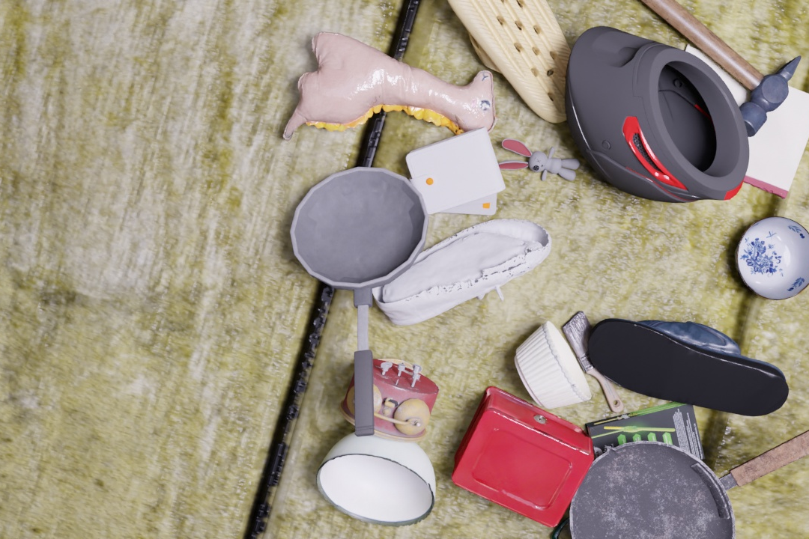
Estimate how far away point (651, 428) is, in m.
0.942
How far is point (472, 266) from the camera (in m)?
0.877
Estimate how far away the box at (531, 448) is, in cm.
90.3
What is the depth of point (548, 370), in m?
0.876
